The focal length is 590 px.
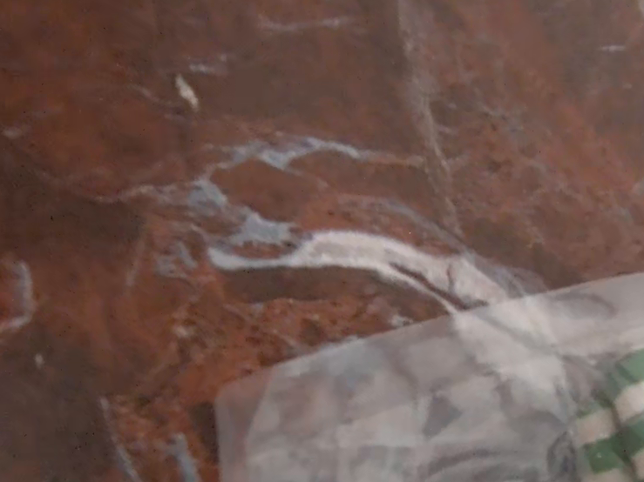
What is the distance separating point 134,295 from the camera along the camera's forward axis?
3.68 inches

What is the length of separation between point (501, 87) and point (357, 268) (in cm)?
4.2

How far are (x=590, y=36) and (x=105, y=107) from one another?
0.09 metres

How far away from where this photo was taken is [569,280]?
0.341 ft

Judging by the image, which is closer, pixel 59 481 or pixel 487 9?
pixel 59 481

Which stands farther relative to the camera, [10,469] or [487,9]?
[487,9]

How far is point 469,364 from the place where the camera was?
9.8 cm

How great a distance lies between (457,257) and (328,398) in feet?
0.11

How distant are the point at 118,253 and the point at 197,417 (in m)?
0.03

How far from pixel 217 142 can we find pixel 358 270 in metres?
0.03

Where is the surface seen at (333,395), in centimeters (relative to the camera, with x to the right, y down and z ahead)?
(0.2, 2.4, 9.4)

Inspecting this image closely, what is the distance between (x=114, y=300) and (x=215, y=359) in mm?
16

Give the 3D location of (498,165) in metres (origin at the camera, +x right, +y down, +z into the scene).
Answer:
(0.032, -0.012, 0.105)

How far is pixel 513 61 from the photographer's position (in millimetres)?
109

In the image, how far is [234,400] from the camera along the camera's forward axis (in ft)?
0.30

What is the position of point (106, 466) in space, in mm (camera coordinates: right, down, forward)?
(-31, 32, 89)

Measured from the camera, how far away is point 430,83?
0.347 ft

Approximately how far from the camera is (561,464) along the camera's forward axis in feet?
0.32

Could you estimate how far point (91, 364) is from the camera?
91 mm

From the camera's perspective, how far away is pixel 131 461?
0.294 feet
